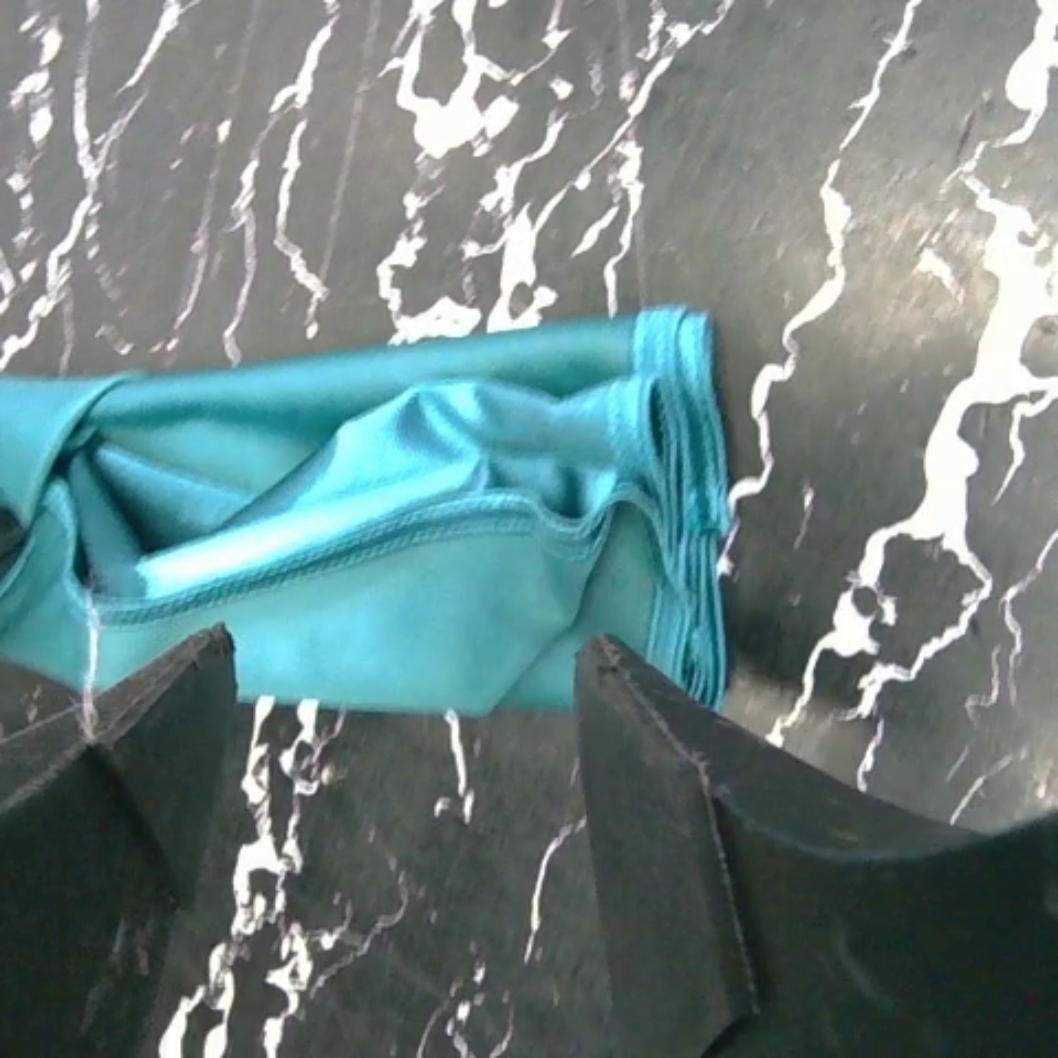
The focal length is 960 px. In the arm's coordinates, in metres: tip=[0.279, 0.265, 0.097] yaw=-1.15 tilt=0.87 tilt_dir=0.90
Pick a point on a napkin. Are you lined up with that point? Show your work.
Napkin: pixel (393, 541)
Where the gripper would land if it went straight down: (557, 583)
Error right in the image ≈ -0.034 m
Error up in the image ≈ 0.009 m
Image right, in the arm's axes = (cos(yaw), sin(yaw)) = (cos(-1.15), sin(-1.15)) = (0.408, -0.913)
Image up, in the arm's axes = (-sin(yaw), cos(yaw)) = (0.913, 0.408)
Move = error right × image right + error up × image up = -0.034 × (0.408, -0.913) + 0.009 × (0.913, 0.408) = (-0.006, 0.035) m
Goal = tip + move = (0.279, 0.265) + (-0.006, 0.035) = (0.273, 0.300) m
Distance to move = √((-0.006)² + 0.035²) = 0.036 m
Lined up (within 0.02 m)? 0.036 ≥ 0.02, so no
